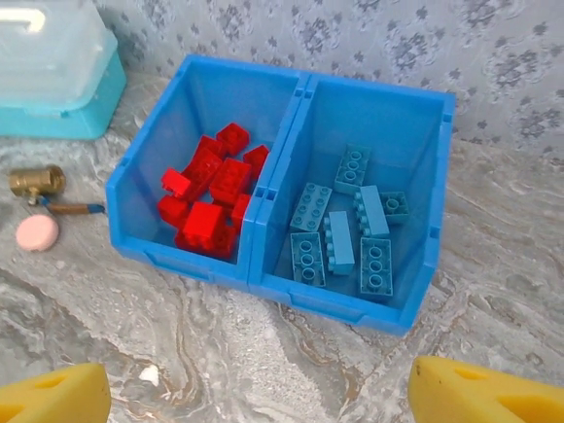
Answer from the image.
Operator: Which way should the pink disc be pushed to move it toward the nearest side edge of the photo, left or right? Format: JSON
Robot: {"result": "left"}
Operator: The pink disc would end up on which side, right or left, if the picture were turned through 180°? Format: JSON
Robot: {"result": "right"}
